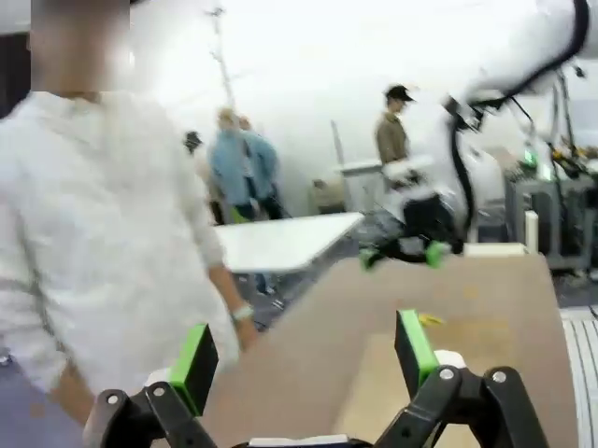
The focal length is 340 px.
Which one is more in the foreground, the point at column 178, row 93 or the box near column 374, row 397?
Answer: The box near column 374, row 397 is nearer.
Depth of the point at column 479, row 16 from the viewer in feet?
Answer: Roughly 9.5ft from the viewpoint.
Can you see whether the point at column 282, row 285 or the point at column 240, row 235 is farther from the camera?
Answer: The more distant is the point at column 282, row 285.
how far away is the point at column 178, row 93 from the point at column 240, row 235
Measure in feet.
Answer: About 12.3ft, straight-line.
What's the distance to the point at column 586, row 234 from the camera position in feet?
Answer: It's roughly 5.8ft from the lens.
